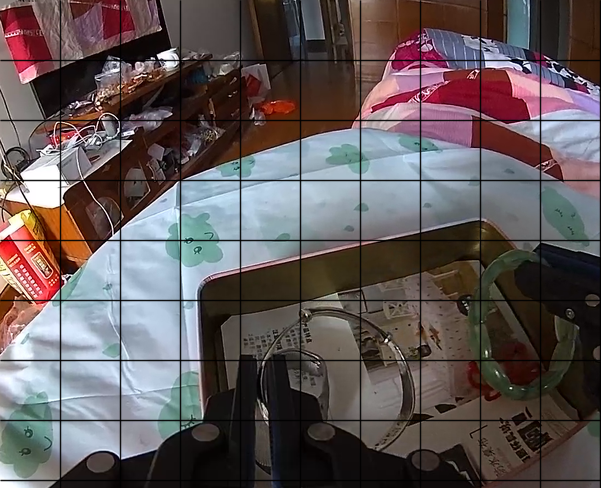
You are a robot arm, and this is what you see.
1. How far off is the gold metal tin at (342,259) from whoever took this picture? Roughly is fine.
approx. 200 millimetres
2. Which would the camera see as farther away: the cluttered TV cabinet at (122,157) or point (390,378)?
the cluttered TV cabinet at (122,157)
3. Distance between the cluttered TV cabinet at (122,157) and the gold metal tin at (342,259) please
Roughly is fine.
approx. 1098 millimetres
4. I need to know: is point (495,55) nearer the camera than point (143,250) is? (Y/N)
N
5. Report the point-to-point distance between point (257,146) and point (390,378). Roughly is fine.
approx. 1762 millimetres
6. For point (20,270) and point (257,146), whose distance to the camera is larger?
point (257,146)
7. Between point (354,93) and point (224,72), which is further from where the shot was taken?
point (354,93)
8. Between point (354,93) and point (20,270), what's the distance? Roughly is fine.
approx. 2598 millimetres
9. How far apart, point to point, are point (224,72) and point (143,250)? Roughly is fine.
approx. 1684 millimetres
